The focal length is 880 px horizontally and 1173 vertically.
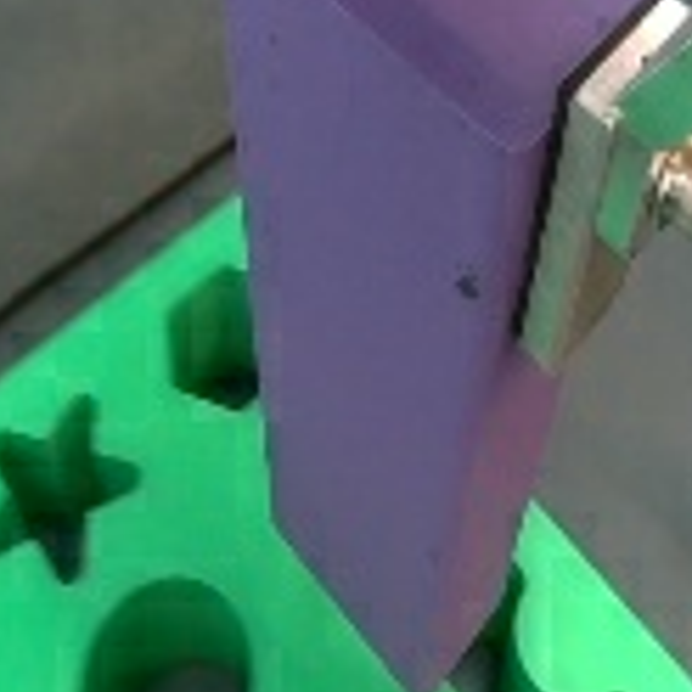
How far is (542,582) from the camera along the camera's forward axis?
0.28m

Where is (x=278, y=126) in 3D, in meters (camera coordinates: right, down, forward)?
(-0.011, -0.027, 0.144)

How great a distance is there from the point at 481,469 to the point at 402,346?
0.03m

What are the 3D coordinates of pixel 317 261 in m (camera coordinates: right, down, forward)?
(-0.005, -0.011, 0.155)

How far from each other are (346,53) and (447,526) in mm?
73

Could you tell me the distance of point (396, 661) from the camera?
21.9cm

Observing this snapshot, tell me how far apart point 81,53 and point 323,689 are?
0.834 ft

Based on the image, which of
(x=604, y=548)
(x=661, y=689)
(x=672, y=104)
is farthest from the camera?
(x=604, y=548)

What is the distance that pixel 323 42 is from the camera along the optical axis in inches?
4.92

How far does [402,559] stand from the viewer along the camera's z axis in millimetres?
187

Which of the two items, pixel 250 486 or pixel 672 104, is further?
pixel 250 486

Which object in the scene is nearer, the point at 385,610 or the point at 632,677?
the point at 385,610

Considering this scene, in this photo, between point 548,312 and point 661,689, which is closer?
point 548,312

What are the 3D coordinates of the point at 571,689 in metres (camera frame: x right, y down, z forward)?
(0.068, 0.078, 0.267)

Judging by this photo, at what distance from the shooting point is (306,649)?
0.893 ft

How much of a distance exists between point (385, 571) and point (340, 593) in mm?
34

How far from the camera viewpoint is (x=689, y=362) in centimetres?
38.7

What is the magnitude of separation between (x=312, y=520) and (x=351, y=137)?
0.10m

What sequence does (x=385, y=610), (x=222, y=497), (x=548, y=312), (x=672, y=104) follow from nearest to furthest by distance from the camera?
(x=672, y=104), (x=548, y=312), (x=385, y=610), (x=222, y=497)

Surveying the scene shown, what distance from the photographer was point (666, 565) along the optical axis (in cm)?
34.1

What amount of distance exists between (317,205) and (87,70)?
0.30 m

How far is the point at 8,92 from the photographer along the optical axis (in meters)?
0.39

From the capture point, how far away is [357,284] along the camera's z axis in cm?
14.8
